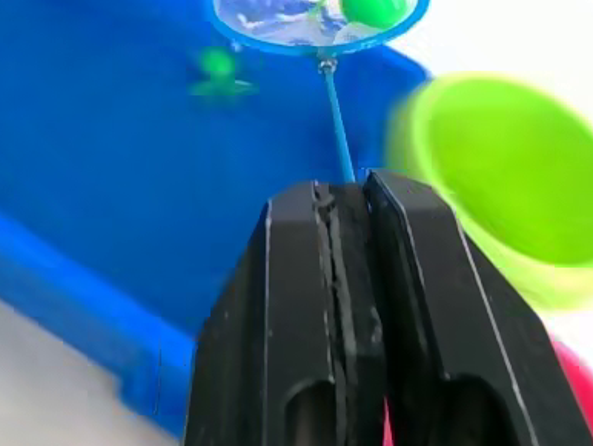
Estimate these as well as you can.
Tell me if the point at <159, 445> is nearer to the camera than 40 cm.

Yes.

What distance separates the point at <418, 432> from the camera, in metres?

It's roughly 0.064 m from the lens.

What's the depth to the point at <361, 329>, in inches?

Estimated at 2.6 in.

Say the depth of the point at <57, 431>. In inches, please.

The camera is 9.7 in from the point at <57, 431>.

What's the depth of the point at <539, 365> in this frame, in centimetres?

Around 6.0 cm.

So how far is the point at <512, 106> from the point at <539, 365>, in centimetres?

Roughly 26.0 cm in a straight line.

